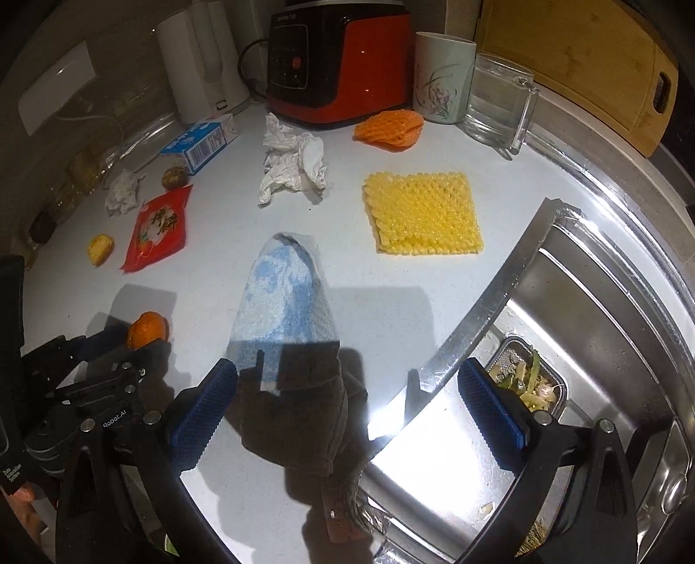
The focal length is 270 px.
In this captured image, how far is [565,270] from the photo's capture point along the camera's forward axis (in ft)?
0.895

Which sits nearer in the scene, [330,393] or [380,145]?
[330,393]

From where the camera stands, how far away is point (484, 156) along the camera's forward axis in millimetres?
280

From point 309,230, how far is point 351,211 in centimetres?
4.1

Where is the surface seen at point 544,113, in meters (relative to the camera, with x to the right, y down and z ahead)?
(0.288, -0.250, 0.248)

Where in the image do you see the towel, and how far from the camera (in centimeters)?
(287, 303), 16.8 centimeters

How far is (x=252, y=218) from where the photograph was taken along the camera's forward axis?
0.782 ft

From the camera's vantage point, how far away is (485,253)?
0.671 feet

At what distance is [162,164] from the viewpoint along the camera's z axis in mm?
329

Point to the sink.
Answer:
(608, 303)

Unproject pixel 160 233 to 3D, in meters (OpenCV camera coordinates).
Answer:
(-0.200, -0.056, 0.233)

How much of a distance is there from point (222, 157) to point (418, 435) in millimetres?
381

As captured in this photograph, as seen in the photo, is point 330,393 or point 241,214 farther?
point 241,214

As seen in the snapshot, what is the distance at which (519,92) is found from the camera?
0.209 metres

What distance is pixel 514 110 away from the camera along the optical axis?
9.43 inches

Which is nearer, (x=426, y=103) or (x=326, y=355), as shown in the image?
(x=326, y=355)

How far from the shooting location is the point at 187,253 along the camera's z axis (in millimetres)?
223

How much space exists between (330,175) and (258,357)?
197 millimetres
